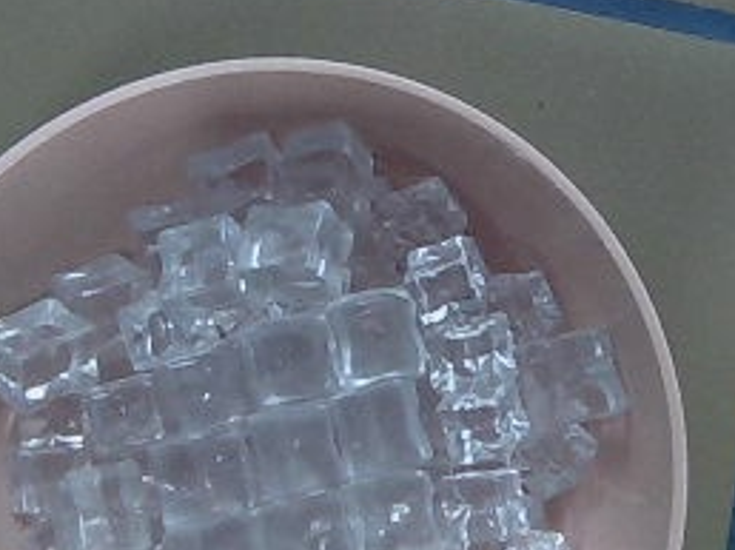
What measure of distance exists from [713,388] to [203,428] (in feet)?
0.531

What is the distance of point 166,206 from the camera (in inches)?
14.97

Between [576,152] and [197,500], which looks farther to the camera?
[576,152]

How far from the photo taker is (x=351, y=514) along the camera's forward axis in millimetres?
360

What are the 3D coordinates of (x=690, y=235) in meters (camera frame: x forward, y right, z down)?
(0.417, 0.104, -0.013)

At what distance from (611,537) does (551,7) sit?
0.568ft

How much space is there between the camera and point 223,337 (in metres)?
0.363

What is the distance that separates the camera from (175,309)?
36.4 centimetres

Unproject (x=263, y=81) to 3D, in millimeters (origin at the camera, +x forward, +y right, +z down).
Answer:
(337, -26, -49)

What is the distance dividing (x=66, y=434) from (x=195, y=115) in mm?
98

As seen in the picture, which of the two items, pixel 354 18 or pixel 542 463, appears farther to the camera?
pixel 354 18

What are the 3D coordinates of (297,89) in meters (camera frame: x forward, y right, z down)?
(0.343, -0.018, -0.048)

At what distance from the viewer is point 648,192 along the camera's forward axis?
1.372 feet

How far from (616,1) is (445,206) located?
0.105 metres

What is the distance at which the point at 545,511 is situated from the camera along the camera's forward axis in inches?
14.62

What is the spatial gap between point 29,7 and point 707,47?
0.219 m

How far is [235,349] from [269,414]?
2.0 centimetres

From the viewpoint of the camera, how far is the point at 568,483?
369 mm

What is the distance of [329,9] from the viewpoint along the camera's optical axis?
1.399 feet

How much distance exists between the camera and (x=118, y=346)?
377mm
